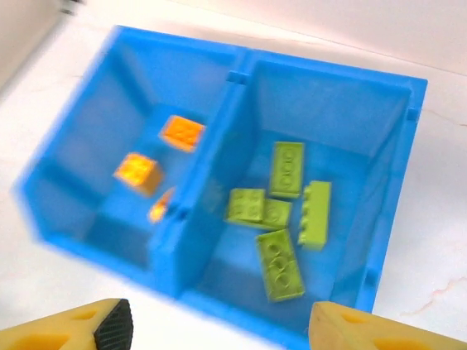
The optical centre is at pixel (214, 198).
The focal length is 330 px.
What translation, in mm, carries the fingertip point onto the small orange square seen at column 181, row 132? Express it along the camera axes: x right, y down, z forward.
(-41, -112, 296)
